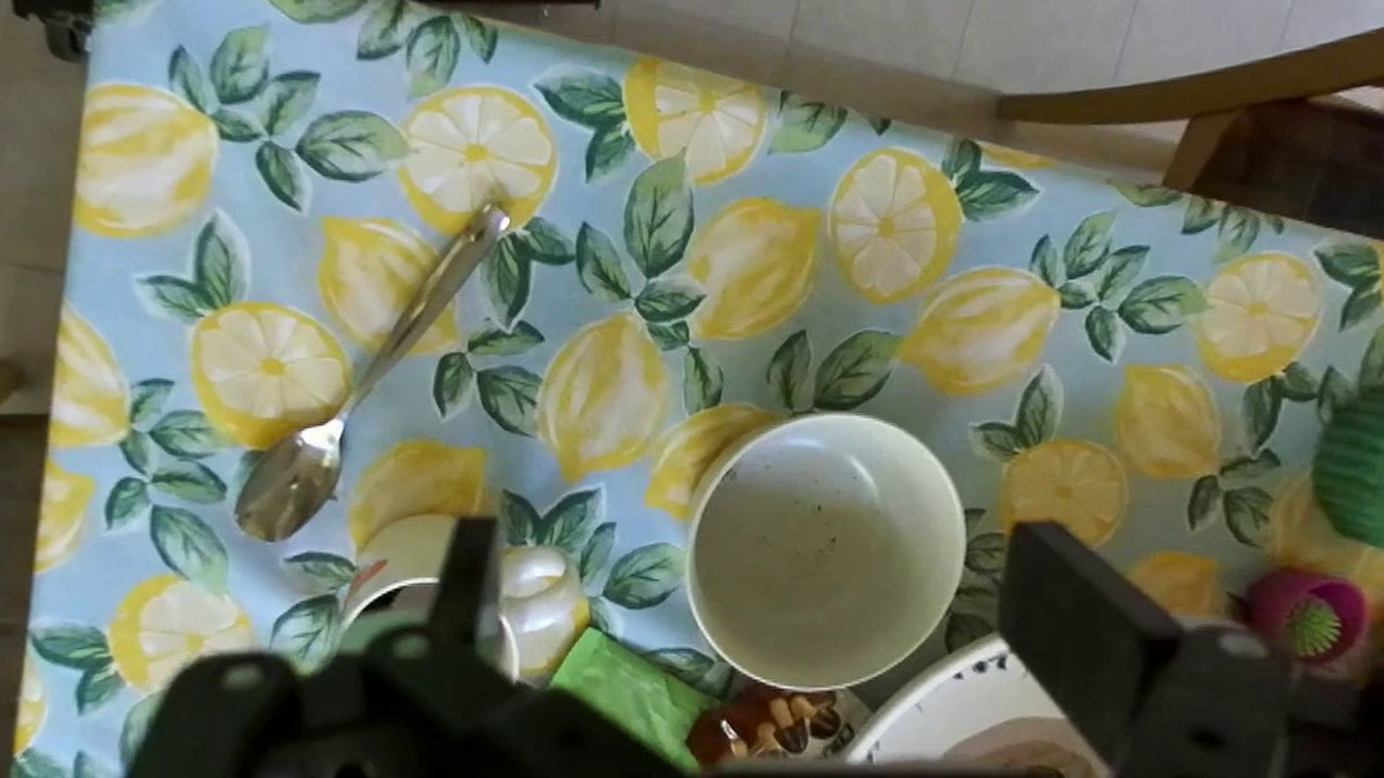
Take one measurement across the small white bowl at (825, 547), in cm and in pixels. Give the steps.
Actual span ≈ 13.9 cm
Opposite edges: (688, 544), (963, 561)
Apparent span = √((963 - 688)² + (561 - 544)²) = 276 px
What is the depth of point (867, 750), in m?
0.493
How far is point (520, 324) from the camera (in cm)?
48.9
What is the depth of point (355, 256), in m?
0.469
